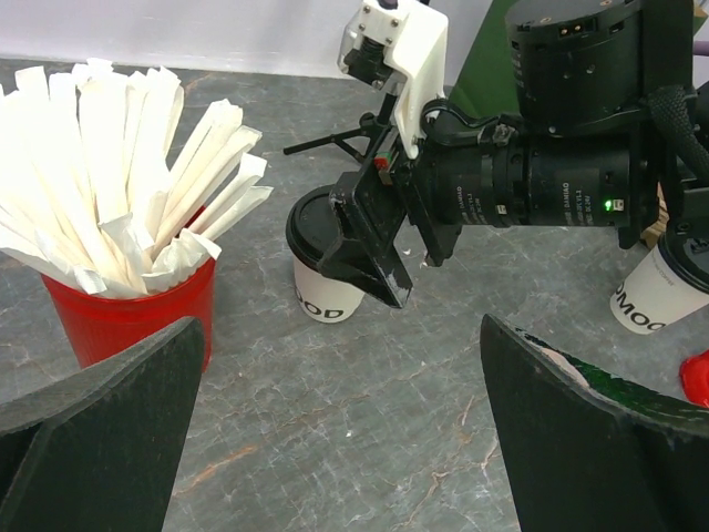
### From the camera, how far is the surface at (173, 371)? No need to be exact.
120mm

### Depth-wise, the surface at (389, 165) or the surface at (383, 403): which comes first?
The surface at (389, 165)

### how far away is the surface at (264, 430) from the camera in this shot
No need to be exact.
392mm

